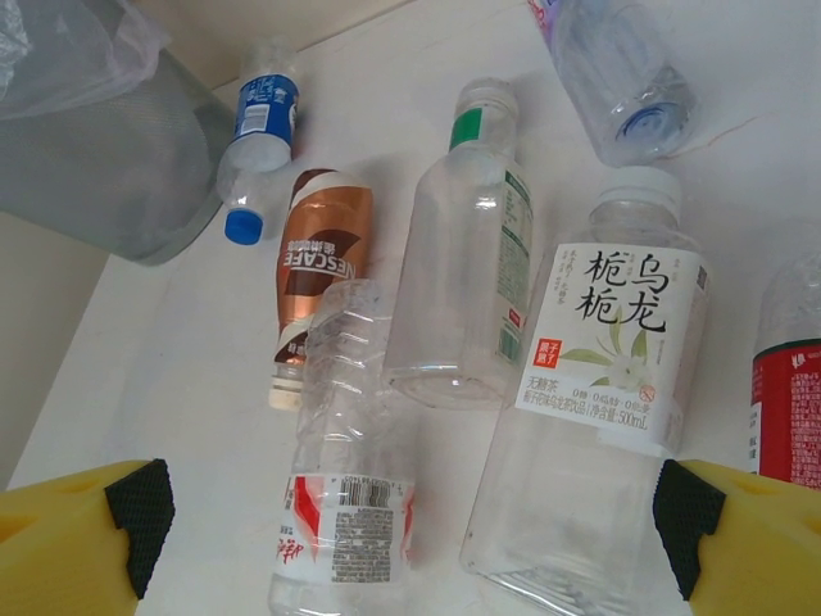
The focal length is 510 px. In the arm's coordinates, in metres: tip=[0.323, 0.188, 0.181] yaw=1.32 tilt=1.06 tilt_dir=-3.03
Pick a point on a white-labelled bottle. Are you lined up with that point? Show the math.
White-labelled bottle: pixel (454, 343)
Spot straight below the gripper: (618, 535)
Gap right in the image ≈ -0.043 m
Gap up in the image ≈ 0.078 m
Image right, in the arm's axes = (cos(yaw), sin(yaw)) = (cos(1.32), sin(1.32)) = (0.248, 0.969)
Image up, in the arm's axes = (-sin(yaw), cos(yaw)) = (-0.969, 0.248)
Move = gap right · image right + gap up · image up = -0.043 · (0.248, 0.969) + 0.078 · (-0.969, 0.248) = (-0.086, -0.022) m
Target = tip + move = (0.323, 0.188) + (-0.086, -0.022) = (0.237, 0.166) m
Distance to move = √((-0.086)² + (-0.022)²) = 0.089 m
Lined up (within 0.02 m)? 0.089 ≥ 0.02, so no
